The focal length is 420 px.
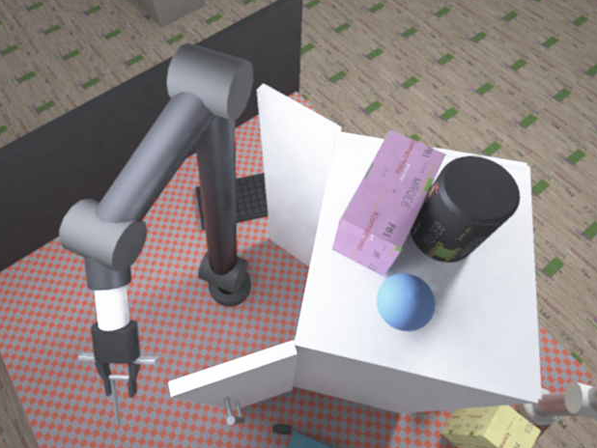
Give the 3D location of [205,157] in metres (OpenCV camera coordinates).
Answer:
(-0.137, -0.097, 0.609)

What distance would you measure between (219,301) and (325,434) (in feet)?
1.180

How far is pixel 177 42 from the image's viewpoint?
2349 millimetres

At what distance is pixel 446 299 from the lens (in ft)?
1.547

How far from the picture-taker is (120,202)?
535 mm

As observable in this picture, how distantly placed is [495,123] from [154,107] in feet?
5.856

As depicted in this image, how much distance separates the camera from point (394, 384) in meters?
0.551

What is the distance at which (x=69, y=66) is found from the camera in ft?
7.408

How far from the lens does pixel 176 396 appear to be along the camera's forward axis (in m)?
0.430

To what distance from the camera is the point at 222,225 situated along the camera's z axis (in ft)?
2.442

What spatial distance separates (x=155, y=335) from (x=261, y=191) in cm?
44.7

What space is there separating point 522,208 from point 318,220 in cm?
37.2

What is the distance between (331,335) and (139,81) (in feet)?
2.329

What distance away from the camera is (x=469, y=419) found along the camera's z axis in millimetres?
843

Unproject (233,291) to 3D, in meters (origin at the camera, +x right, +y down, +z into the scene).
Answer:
(-0.139, 0.141, 0.900)

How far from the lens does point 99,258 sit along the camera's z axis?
54.0 centimetres

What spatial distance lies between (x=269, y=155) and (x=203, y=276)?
0.326m

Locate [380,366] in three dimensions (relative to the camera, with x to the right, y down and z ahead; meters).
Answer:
(0.082, 0.145, 0.449)
